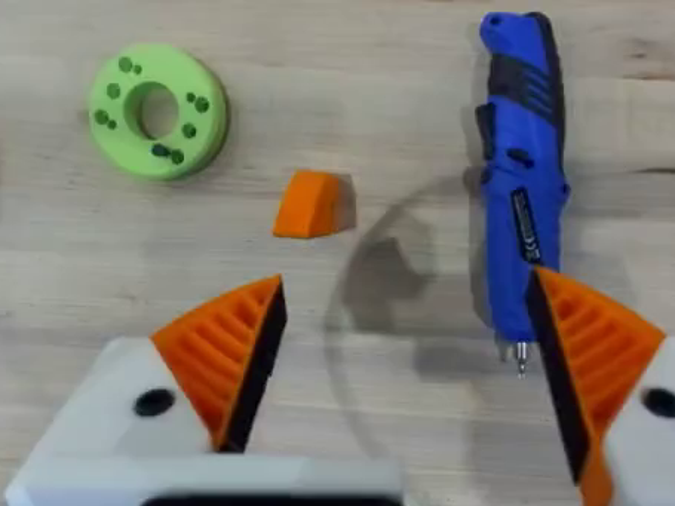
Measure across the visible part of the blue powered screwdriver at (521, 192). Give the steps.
Actual size ≈ 5.2 cm
Edges: (484, 194), (568, 190)
Size in the image = √((568 − 484)² + (194 − 190)²) = 84 px
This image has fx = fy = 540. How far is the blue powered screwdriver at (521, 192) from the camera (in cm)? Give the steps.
Distance = focal length × actual size ÷ size in the image = 540 × 5.2 ÷ 84 = 33.4 cm
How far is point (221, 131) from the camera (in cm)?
36.7
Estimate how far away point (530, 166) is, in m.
0.33
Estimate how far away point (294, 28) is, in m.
0.37
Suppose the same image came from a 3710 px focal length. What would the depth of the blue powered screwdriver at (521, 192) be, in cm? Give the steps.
Distance = focal length × actual size ÷ size in the image = 3710 × 5.2 ÷ 84 = 229.7 cm
